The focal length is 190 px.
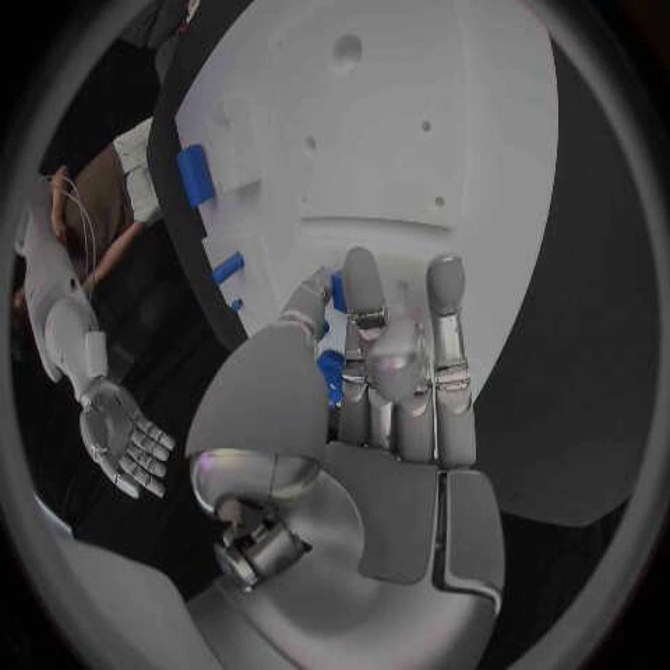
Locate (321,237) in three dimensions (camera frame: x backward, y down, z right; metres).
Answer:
(-0.135, -0.058, -0.012)

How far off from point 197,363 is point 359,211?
1.34 m

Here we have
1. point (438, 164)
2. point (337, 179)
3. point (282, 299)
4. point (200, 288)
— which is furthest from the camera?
point (200, 288)

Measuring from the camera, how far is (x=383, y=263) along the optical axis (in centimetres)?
11.4

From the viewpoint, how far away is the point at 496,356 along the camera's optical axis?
106 millimetres

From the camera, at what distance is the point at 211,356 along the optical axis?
1073mm

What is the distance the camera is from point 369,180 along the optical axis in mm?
91

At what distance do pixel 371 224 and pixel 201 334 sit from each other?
146.6 cm

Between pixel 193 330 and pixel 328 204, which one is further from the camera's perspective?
pixel 193 330

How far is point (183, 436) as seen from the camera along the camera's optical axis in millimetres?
698

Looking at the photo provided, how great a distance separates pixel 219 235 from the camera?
219mm

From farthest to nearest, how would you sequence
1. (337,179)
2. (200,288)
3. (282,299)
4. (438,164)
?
(200,288) > (282,299) > (337,179) > (438,164)

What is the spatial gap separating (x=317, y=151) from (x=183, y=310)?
135.1 cm

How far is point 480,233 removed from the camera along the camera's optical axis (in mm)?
78

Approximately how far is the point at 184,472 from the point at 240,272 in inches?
34.48

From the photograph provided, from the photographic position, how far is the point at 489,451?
0.16m

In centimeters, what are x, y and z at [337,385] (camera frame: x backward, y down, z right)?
(-20.7, 4.7, -0.1)

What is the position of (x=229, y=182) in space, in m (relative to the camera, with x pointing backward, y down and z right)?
(-0.126, -0.104, -0.093)

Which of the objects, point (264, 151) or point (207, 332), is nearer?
point (264, 151)

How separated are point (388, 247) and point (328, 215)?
44 mm

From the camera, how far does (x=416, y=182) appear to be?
0.258ft

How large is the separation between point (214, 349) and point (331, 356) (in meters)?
1.24

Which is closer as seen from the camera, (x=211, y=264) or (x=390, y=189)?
(x=390, y=189)
